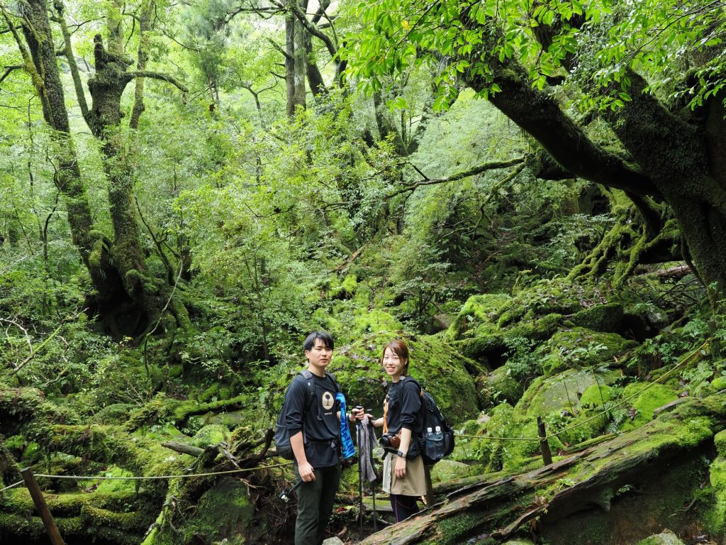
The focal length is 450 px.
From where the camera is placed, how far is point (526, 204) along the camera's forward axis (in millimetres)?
14406

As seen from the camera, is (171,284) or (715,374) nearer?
(715,374)

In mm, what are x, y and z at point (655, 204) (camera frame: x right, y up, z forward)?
(5127, 1187, 7906)

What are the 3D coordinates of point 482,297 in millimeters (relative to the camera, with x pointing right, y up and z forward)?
(2957, -623, 11164)

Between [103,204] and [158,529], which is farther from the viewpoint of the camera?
[103,204]

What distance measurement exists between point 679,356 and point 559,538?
380cm

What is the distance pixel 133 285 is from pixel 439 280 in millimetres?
8715

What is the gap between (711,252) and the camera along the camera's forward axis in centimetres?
567

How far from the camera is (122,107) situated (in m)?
17.3

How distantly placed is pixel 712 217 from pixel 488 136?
8.03 metres

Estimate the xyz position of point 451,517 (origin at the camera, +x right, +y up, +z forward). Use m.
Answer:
(0.66, -1.83, 3.37)

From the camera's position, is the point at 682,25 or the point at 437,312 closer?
the point at 682,25

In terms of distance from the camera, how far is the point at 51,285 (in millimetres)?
10289

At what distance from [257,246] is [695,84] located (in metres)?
7.69

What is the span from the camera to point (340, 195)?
1054 centimetres

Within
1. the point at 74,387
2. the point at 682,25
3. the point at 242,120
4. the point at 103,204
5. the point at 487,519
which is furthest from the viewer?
the point at 103,204

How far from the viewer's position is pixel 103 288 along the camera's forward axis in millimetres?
12945

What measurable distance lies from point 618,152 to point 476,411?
428cm

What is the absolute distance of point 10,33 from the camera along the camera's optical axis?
1452cm

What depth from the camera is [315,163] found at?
1095 cm

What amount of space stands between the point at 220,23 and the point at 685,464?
18.8 metres

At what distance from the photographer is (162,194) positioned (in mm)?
13539

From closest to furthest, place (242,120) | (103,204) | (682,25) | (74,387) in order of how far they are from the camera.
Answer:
(682,25), (74,387), (242,120), (103,204)
